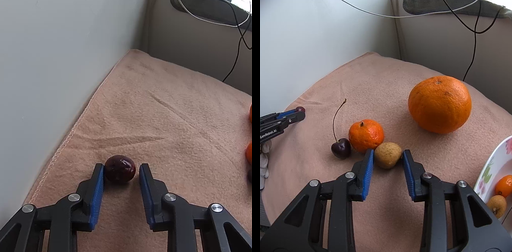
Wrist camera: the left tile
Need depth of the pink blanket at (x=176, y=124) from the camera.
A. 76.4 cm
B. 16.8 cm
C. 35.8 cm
B
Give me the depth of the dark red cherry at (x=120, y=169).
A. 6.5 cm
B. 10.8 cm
B
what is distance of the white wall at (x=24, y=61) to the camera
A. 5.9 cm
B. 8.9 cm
A
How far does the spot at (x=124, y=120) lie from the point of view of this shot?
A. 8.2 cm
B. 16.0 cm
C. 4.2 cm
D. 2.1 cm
B
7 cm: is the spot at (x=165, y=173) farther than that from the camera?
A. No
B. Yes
B
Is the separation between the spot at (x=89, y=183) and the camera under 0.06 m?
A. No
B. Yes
A
